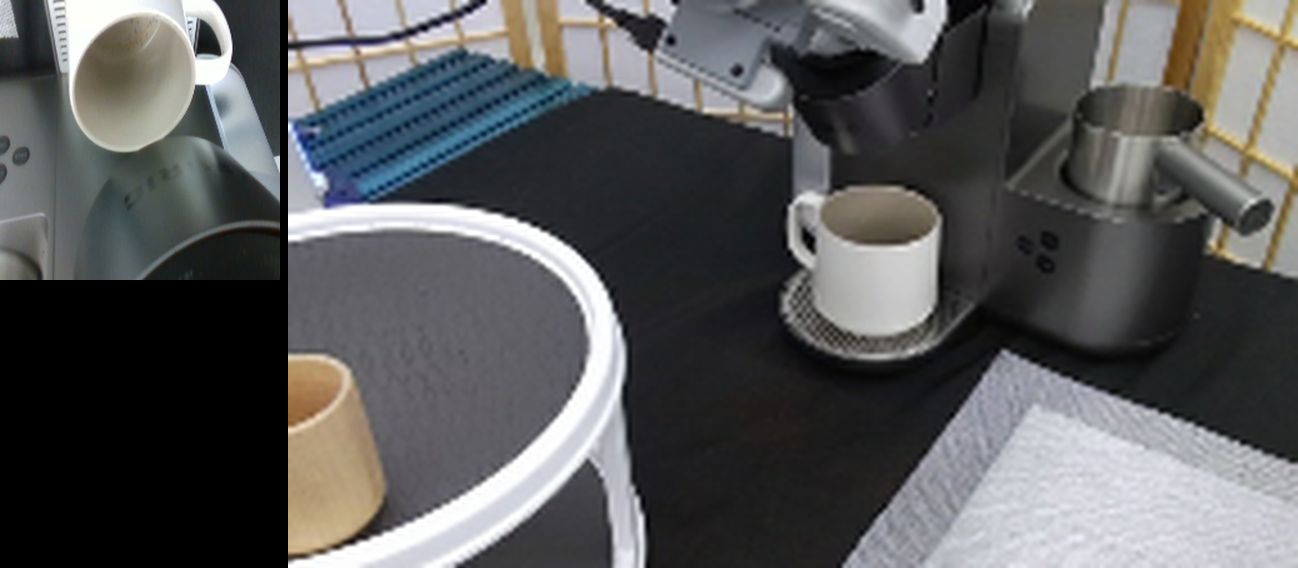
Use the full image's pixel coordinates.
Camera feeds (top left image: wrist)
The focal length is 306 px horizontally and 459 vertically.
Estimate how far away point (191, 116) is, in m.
0.30
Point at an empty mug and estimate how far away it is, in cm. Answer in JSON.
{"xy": [134, 75], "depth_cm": 29.6}
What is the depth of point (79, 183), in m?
0.26
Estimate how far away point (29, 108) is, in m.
0.30
